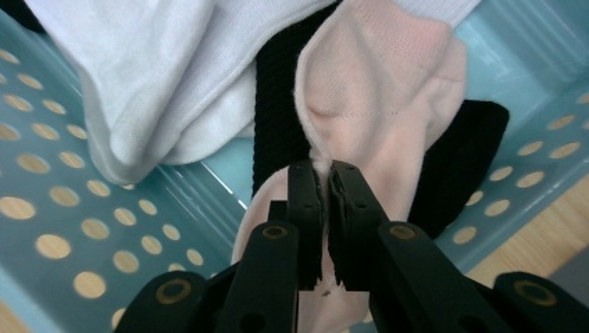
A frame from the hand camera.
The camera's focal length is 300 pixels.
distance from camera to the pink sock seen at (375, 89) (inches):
4.1
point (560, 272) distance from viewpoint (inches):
5.7
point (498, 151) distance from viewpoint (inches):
5.3
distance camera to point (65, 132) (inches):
4.9
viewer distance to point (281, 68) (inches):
4.2
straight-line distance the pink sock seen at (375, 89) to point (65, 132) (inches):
4.9
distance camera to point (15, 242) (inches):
3.1
